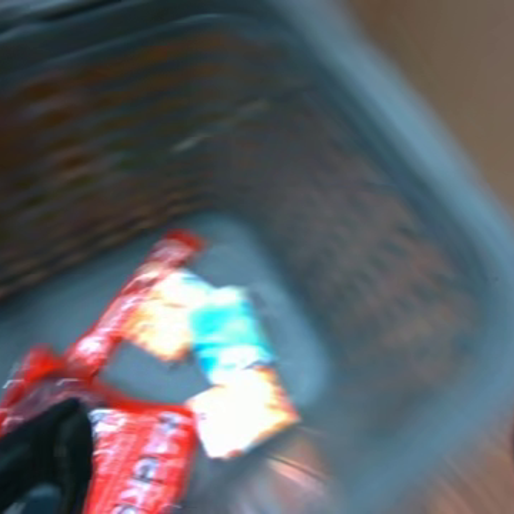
> Give the distance from the end effector fingertips to the basket located at column 70, row 126. Roughly is fine.
About 28 centimeters.
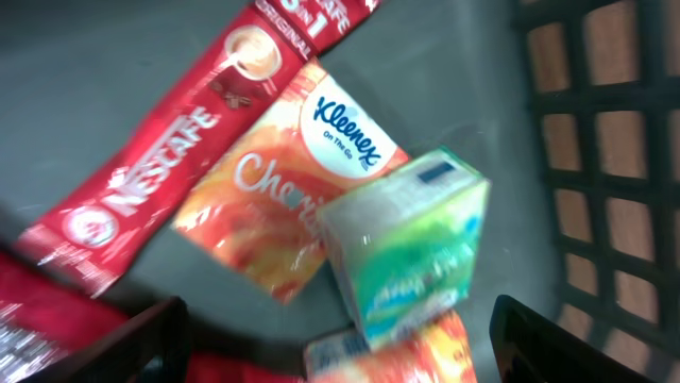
> Give the distance from the end effector fingertips to the packet located at column 86, row 238. Roughly is fine.
About 10 centimeters.
